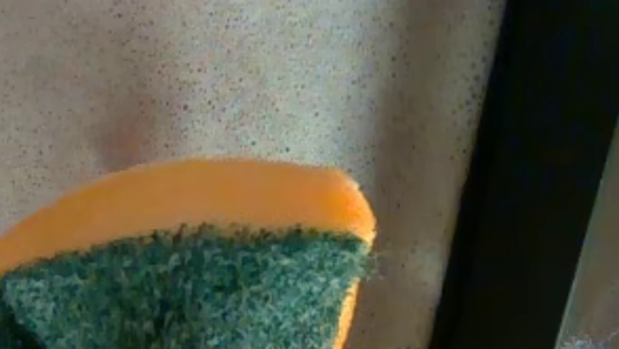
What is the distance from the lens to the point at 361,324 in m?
0.135

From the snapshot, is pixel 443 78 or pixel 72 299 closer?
pixel 72 299

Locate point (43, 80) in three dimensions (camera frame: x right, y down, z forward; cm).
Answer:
(-4.5, -1.6, 11.3)

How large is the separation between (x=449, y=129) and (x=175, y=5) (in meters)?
0.054

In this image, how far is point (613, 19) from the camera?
11.9 cm

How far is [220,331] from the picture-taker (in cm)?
7.4

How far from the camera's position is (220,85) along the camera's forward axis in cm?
12.2

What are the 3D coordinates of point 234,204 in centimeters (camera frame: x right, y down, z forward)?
(-0.8, 0.3, 7.5)

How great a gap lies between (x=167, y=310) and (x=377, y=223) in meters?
0.067

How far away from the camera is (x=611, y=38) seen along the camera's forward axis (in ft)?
0.389

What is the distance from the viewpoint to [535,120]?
0.128m

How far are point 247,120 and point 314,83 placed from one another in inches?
0.54

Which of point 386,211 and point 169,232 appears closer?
point 169,232

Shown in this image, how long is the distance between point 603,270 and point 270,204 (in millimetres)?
109

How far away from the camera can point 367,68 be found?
0.129 m

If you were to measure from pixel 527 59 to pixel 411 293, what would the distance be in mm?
46

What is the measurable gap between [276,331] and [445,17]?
75 millimetres

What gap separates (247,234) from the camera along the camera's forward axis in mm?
72

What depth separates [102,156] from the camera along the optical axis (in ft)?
0.385

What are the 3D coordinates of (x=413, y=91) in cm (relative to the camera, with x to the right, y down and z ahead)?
(1.8, -1.5, 13.1)
